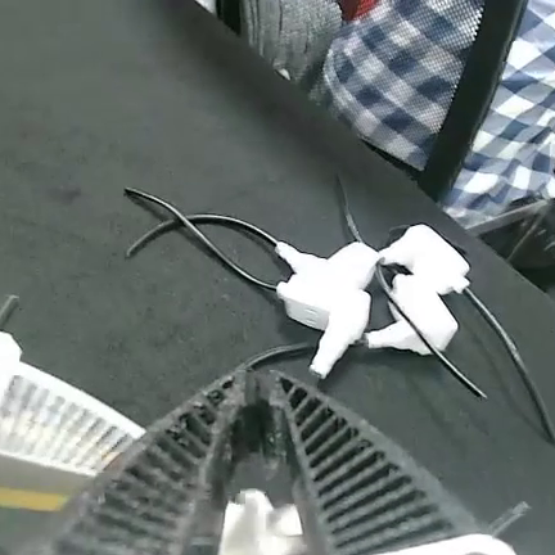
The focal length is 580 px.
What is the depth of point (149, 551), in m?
0.078
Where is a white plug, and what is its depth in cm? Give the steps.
Location: (423, 251)
Edges: (398, 240), (468, 280)
Span in the image = sqrt((468 - 398)**2 + (280 - 240)**2) = 81 px
Real span ~ 5.9 cm
Depth = focal length * real span / span in the image = 580 * 5.9 / 81 = 42.2 cm
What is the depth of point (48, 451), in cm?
12.1
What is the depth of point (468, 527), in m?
0.081
